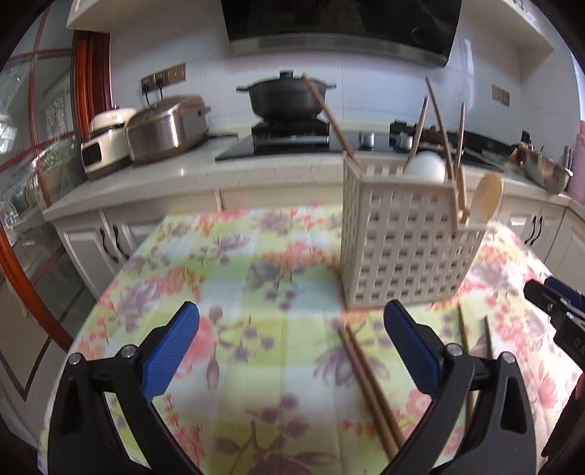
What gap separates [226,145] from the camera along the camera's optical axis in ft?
2.190

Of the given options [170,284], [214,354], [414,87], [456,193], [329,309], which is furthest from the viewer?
[414,87]

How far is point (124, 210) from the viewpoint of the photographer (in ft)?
1.522

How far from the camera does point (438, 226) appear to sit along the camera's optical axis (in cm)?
16.5

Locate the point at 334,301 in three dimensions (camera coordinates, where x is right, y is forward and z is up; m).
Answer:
(0.049, 0.247, -0.069)

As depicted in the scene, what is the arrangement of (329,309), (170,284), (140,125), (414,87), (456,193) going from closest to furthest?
(456,193)
(329,309)
(170,284)
(140,125)
(414,87)

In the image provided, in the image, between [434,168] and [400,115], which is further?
[400,115]

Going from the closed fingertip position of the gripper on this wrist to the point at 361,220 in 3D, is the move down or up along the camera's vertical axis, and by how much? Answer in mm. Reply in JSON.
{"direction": "up", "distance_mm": 50}

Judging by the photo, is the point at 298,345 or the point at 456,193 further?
the point at 298,345

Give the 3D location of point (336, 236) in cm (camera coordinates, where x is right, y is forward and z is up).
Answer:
(7.1, 35.7, 0.6)

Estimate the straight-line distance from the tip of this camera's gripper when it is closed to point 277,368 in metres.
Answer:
0.097

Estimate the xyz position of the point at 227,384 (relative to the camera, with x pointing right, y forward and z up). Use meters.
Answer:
(-0.057, 0.167, -0.129)

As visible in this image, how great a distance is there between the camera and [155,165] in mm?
557

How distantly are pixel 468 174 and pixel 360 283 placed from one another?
40.7 cm

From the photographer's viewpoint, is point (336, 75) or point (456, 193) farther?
point (336, 75)

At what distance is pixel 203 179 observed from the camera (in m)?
0.404

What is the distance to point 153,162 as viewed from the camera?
0.610 metres

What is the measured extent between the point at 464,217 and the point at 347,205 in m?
0.139

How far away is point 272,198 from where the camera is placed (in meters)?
0.445

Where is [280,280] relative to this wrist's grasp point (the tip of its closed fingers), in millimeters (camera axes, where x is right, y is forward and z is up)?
(-14, 151, -16)

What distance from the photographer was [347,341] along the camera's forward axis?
200 millimetres

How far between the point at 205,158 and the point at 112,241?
37.8cm

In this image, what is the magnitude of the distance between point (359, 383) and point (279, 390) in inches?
2.74

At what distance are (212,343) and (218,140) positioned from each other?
778mm

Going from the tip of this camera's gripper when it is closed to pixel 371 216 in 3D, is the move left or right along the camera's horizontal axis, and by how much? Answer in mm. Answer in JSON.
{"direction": "right", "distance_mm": 61}

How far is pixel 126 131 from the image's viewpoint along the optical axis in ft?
1.700

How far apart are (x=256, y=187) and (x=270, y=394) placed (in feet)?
1.186
